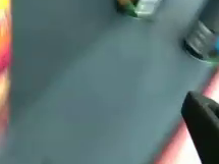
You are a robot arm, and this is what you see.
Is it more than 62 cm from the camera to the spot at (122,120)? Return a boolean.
False
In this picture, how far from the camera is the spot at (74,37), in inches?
Approx. 18.0 in
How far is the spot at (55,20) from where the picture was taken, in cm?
Approx. 47.2 cm
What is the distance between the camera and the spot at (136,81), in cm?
Approx. 42.7 cm
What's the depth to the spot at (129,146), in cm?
Approx. 36.2 cm
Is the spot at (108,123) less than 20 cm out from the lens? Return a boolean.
False
